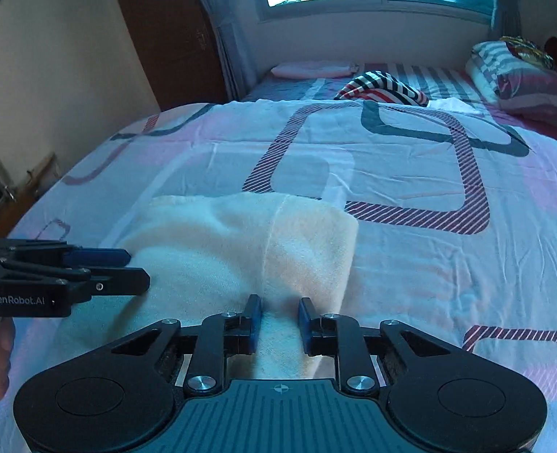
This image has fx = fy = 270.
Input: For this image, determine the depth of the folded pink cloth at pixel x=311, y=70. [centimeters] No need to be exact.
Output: 136 cm
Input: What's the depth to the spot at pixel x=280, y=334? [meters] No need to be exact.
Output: 0.13 m
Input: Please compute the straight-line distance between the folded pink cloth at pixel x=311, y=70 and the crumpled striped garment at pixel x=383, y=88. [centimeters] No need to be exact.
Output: 83 cm
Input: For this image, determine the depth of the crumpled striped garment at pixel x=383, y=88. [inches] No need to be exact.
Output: 28 in
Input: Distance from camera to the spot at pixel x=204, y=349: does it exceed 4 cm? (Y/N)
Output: Y
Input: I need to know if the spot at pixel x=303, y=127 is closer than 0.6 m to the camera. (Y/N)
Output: Y
